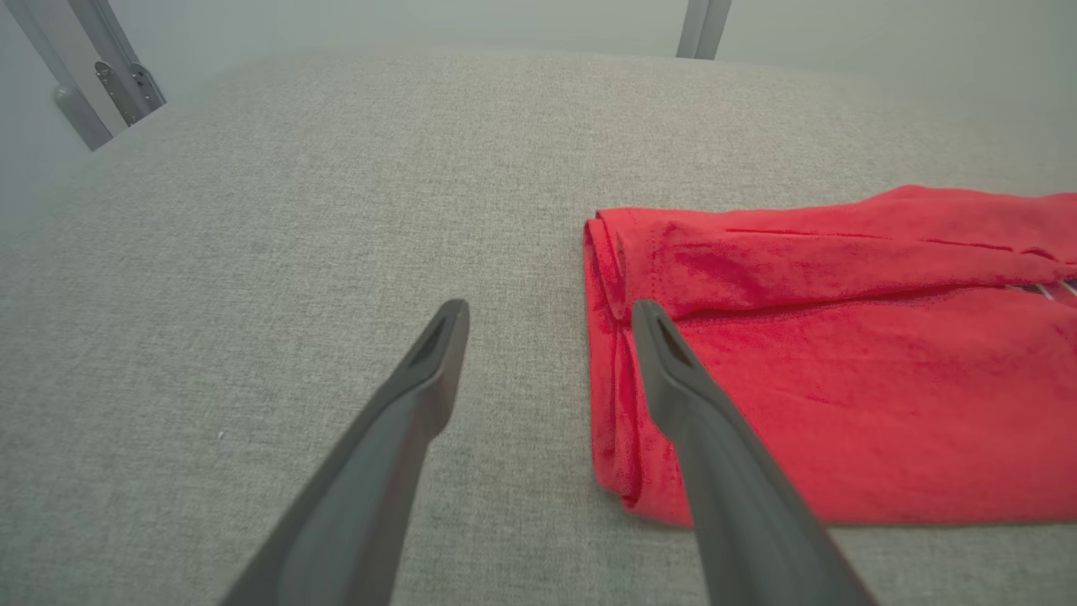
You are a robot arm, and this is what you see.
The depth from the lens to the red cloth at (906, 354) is 16cm.
